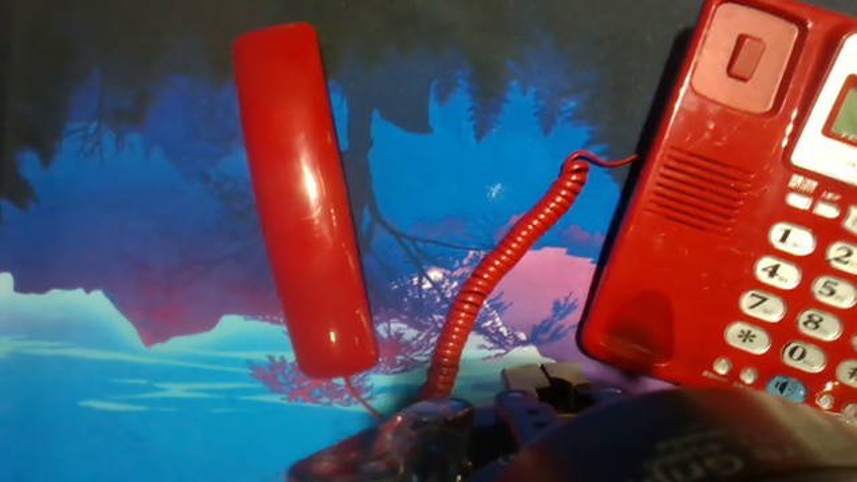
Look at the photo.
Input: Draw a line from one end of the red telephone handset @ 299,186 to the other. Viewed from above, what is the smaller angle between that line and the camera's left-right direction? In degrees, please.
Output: 79 degrees
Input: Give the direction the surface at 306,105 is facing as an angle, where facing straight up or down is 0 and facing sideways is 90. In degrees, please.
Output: 11 degrees
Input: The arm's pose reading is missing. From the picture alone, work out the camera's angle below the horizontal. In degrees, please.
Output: 88 degrees
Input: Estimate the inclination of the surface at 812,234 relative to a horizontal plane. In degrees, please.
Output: 9 degrees
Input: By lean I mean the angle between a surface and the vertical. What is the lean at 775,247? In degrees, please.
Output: 79 degrees
